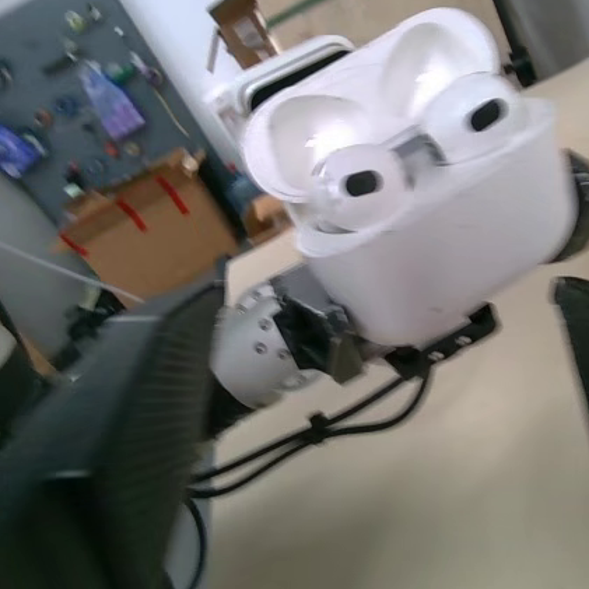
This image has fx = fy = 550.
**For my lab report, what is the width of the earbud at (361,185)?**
Best guess: 2 centimeters.

